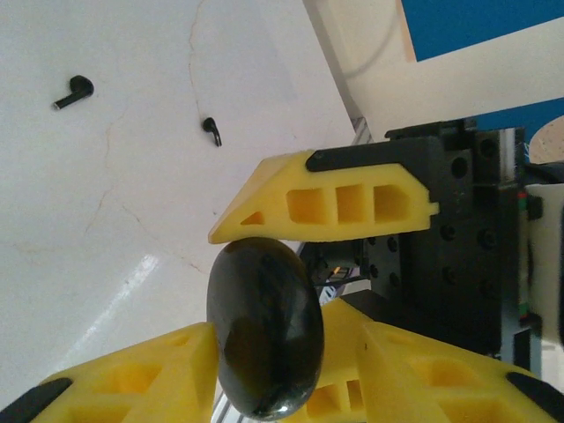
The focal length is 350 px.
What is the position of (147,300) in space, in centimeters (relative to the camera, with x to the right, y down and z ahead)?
(-11.8, 8.0, 30.0)

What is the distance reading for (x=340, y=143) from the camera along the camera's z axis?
0.616 m

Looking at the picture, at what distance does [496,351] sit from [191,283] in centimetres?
28.2

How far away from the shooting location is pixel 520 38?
1.692ft

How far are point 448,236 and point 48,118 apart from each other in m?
0.271

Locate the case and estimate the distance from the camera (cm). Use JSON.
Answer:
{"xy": [264, 330], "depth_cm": 8.0}

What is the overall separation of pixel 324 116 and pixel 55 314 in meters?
0.466

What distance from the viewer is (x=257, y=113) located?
1.435 ft

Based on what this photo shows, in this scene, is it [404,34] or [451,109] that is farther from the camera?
[451,109]

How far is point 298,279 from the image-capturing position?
0.086 m

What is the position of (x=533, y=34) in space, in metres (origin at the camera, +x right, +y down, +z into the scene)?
(0.370, -0.258, 0.506)

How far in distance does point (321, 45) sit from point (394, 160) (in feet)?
2.029

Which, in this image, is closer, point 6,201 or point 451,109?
point 6,201

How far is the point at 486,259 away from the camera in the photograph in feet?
0.344

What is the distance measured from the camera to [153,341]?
0.083 m

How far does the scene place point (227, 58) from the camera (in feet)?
1.311

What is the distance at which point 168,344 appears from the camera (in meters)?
0.083
